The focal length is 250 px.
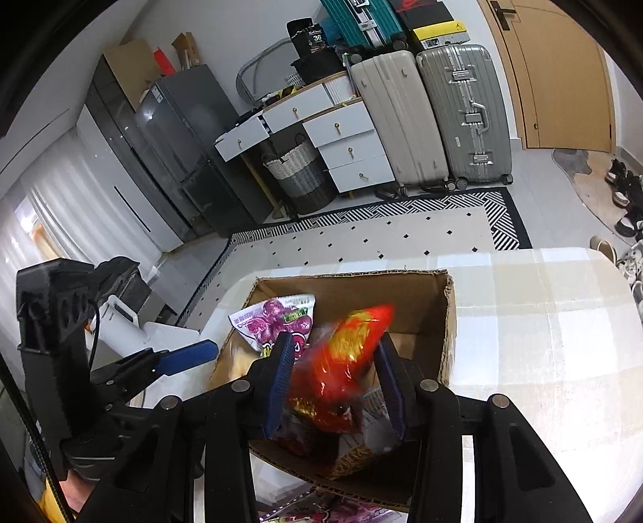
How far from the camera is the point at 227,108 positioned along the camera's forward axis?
60.64 inches

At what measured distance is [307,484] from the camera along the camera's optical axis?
0.187 meters

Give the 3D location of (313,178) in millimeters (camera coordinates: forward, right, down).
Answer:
(1545, -125, -663)

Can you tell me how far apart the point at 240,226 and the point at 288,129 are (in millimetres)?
963

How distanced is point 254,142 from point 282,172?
10.97 inches

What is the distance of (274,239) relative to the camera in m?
1.687

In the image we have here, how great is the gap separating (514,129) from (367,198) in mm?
1238

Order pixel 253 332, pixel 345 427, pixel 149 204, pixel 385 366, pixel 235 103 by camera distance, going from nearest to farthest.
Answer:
pixel 385 366 < pixel 345 427 < pixel 253 332 < pixel 235 103 < pixel 149 204

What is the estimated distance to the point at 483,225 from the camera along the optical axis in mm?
916

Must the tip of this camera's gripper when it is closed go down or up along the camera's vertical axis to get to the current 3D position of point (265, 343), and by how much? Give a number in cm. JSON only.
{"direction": "down", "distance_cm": 2.6}

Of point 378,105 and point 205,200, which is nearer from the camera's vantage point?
point 378,105

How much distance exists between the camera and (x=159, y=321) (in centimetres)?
154.9

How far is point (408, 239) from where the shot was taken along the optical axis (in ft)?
3.524

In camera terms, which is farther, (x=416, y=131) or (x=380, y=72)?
(x=416, y=131)

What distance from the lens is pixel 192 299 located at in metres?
1.741

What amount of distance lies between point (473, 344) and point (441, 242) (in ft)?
2.756

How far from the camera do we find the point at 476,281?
0.869 ft

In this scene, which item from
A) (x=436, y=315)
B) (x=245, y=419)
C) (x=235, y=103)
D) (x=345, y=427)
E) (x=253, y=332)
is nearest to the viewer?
(x=245, y=419)

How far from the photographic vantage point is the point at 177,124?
4.288 feet

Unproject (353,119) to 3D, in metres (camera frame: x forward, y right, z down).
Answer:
(1.100, 0.111, -0.828)

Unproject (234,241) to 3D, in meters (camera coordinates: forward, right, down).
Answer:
(2.026, -0.856, -0.322)

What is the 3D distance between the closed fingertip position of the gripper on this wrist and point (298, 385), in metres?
0.061

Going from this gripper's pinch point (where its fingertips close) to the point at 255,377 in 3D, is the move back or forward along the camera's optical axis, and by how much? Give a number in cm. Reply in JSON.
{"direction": "back", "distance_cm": 4.3}

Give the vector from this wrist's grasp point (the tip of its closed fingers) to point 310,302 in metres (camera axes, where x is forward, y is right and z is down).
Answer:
(0.110, -0.023, -0.013)

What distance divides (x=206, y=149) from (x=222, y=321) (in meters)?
1.627

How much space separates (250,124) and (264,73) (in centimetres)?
55.7

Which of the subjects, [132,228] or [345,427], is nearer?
[345,427]
